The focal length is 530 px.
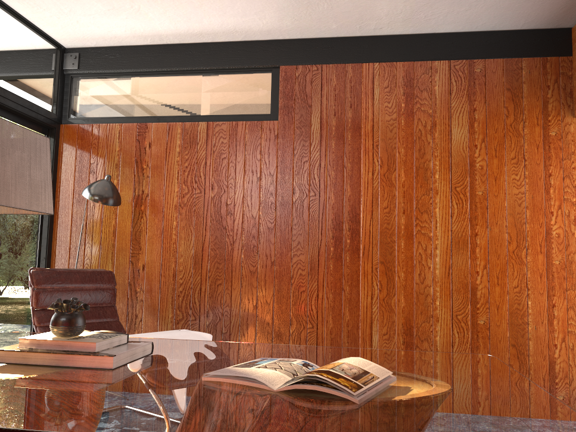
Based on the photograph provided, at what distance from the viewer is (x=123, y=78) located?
4027 mm

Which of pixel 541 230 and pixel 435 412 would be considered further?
pixel 541 230

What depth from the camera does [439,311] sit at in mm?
3505

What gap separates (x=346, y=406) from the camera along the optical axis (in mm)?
1142

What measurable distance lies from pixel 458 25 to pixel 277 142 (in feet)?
4.78

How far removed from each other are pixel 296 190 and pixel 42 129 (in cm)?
194

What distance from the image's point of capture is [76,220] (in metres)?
3.93

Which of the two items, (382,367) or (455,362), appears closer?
(382,367)

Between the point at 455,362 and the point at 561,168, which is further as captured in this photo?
the point at 561,168

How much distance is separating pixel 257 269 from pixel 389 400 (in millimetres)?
2543

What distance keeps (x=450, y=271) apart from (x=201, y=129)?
2.01 meters

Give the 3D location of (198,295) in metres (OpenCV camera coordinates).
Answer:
(-0.64, 0.57, 3.74)

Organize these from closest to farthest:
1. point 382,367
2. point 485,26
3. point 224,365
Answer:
1. point 382,367
2. point 224,365
3. point 485,26

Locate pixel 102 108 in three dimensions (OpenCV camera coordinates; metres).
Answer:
(-1.43, -0.83, 4.03)

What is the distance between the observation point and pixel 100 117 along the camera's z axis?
13.2ft

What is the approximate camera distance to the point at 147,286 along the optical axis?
3.80m

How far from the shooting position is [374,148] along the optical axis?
367cm

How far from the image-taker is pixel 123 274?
384 centimetres

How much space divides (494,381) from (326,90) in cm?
270

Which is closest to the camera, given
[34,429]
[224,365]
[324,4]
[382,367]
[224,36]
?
[34,429]

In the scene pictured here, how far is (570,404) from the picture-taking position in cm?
334

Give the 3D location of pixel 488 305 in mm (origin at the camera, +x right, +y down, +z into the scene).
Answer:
(1310, 587, 3467)

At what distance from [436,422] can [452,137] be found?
112 inches
